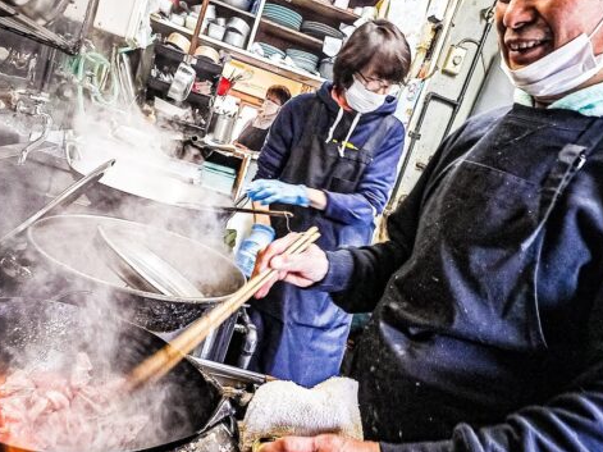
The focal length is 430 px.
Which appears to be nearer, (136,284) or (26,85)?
(136,284)

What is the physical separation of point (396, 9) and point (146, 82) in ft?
13.5

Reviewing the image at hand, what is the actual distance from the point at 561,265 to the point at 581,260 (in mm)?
44

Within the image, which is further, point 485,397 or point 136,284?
point 136,284

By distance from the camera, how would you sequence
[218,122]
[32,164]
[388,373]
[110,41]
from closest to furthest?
[388,373] < [32,164] < [110,41] < [218,122]

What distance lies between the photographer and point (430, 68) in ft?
22.7

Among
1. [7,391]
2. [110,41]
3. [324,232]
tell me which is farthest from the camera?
[110,41]

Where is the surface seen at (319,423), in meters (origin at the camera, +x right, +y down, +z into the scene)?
(0.05, 0.56, 1.23)

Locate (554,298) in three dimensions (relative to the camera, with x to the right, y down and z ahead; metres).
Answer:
(0.62, 0.18, 1.12)

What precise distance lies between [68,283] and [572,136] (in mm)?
1555

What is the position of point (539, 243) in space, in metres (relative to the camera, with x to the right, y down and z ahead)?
(0.60, 0.04, 1.15)

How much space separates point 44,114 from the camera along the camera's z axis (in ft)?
7.67

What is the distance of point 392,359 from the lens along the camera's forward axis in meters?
1.30

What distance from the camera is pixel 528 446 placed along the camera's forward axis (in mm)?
913

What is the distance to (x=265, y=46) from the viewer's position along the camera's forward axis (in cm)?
646

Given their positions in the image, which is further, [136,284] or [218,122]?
[218,122]

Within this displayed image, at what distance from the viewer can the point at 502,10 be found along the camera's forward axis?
1373 mm

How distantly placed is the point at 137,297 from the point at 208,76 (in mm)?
5022

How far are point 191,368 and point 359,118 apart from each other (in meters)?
2.29

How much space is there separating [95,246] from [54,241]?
170 millimetres

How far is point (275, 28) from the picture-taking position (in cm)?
655

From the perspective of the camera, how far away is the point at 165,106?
541 cm

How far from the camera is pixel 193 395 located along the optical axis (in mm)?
1143
